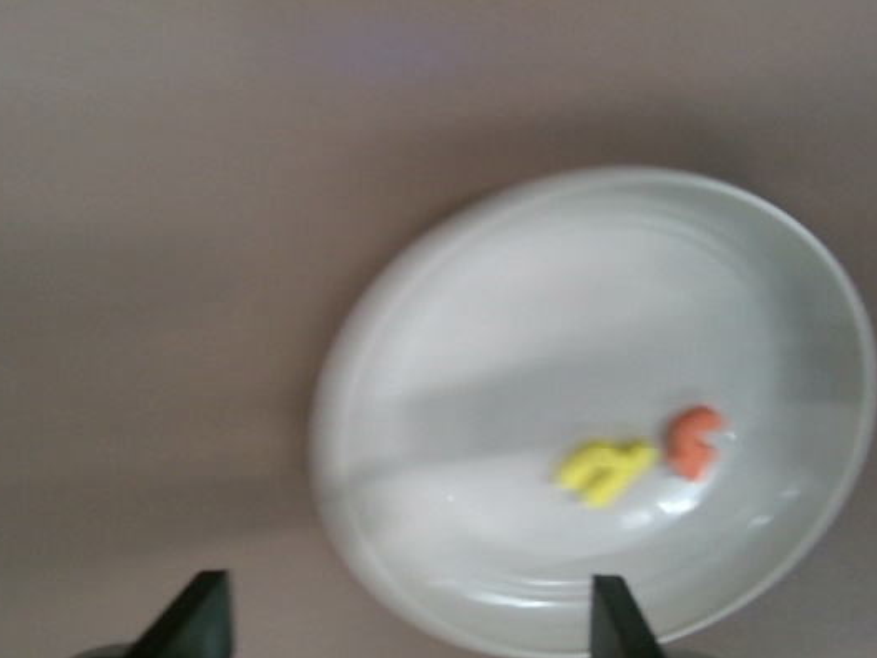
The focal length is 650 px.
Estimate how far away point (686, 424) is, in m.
0.246
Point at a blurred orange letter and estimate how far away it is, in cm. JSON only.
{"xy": [693, 441], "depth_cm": 24.8}
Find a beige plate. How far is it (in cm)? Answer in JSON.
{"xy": [422, 391], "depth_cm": 23.7}
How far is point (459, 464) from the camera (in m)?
0.251
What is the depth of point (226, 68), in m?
0.193
